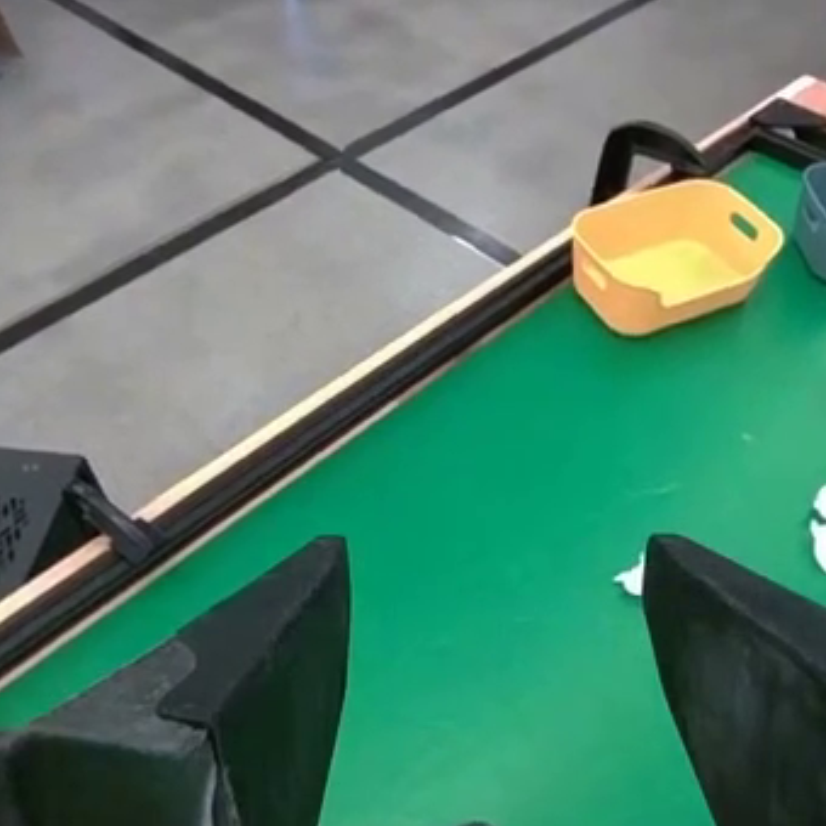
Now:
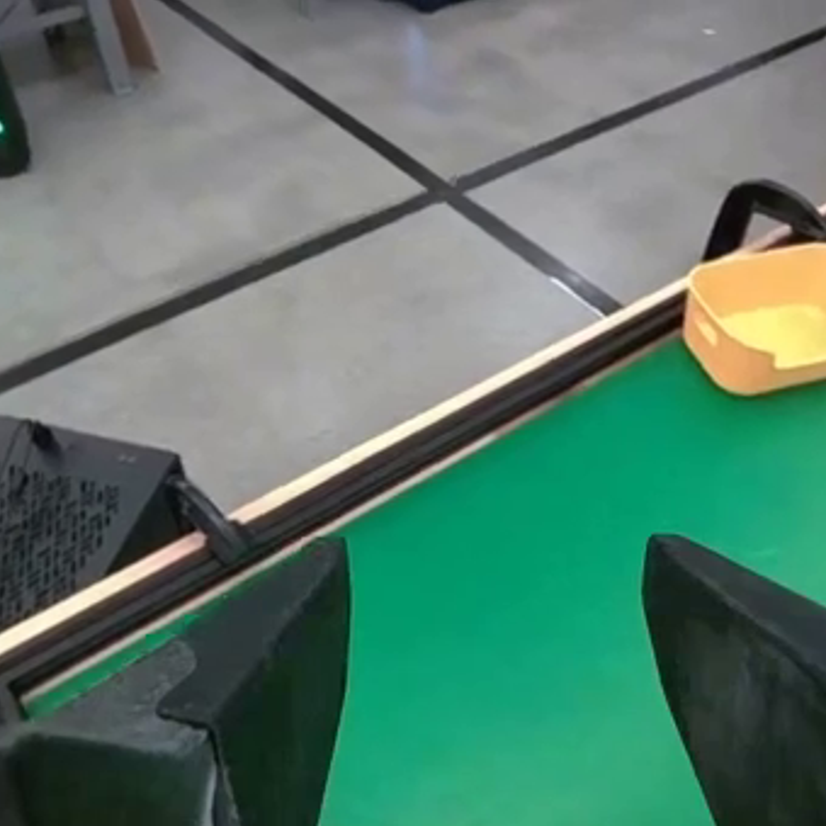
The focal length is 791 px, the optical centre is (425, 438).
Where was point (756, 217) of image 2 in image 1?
[637, 159]
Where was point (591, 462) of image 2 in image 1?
[495, 418]
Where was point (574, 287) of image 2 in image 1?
[477, 244]
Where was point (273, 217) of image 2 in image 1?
[163, 200]
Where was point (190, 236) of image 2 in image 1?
[78, 228]
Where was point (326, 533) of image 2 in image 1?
[232, 522]
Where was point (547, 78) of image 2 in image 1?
[430, 34]
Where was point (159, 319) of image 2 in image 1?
[54, 318]
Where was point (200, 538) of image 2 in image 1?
[105, 541]
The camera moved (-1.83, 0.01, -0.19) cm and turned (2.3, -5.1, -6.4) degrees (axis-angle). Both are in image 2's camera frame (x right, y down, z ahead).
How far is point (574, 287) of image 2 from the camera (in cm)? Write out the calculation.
In image 1: (477, 244)
Lens distortion: small
Without the rotation = (477, 244) rotated by (-2.3, 5.1, 6.4) degrees = (567, 286)
Disparity in x = 567 - 574 = -7 px, too small to triangulate
Depth by eye ~ 219.5 cm
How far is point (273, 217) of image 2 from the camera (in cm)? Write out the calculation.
In image 1: (163, 200)
Lens distortion: small
Without the rotation = (163, 200) rotated by (-2.3, 5.1, 6.4) degrees = (267, 216)
Disparity in x = 267 - 273 = -6 px, too small to triangulate
Depth by eye ~ 239.8 cm
